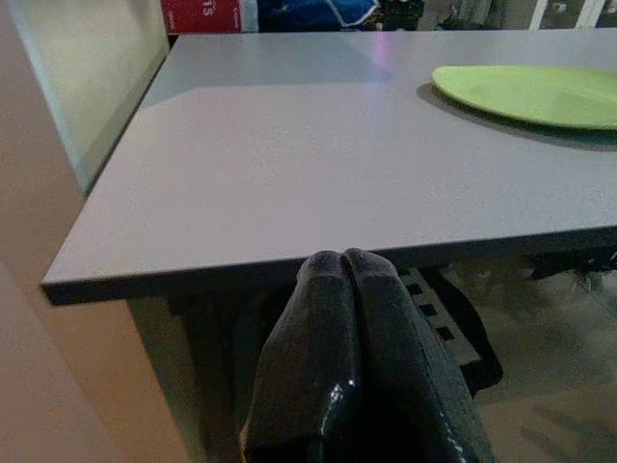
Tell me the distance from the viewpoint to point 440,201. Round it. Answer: 11 in
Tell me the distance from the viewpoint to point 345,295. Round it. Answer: 3 in
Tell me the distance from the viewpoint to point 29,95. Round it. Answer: 11 in
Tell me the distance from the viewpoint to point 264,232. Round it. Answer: 10 in
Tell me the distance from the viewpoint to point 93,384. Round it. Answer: 20 in
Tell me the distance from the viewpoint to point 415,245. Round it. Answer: 9 in
